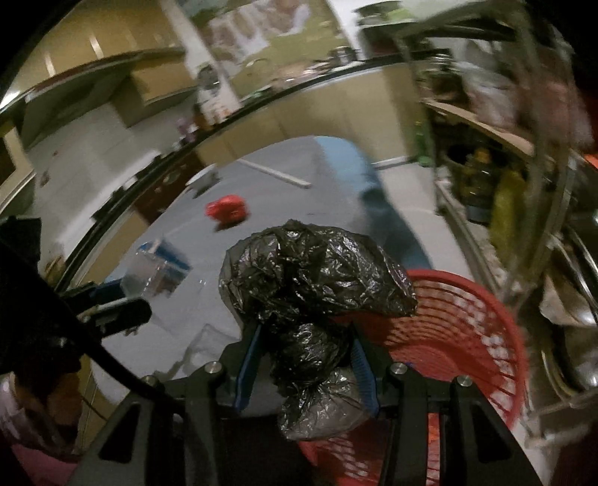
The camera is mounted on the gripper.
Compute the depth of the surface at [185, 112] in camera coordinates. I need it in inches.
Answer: Somewhere near 65.9 in.
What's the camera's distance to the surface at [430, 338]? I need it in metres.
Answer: Estimated at 0.273 m.
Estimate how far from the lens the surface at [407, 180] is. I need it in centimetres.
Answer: 129.0 cm from the camera.
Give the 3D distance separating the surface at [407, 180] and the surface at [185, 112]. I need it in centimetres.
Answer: 208.3 cm
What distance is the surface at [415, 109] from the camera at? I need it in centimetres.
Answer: I'd estimate 110.0 cm.
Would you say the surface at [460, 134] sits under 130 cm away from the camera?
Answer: Yes.
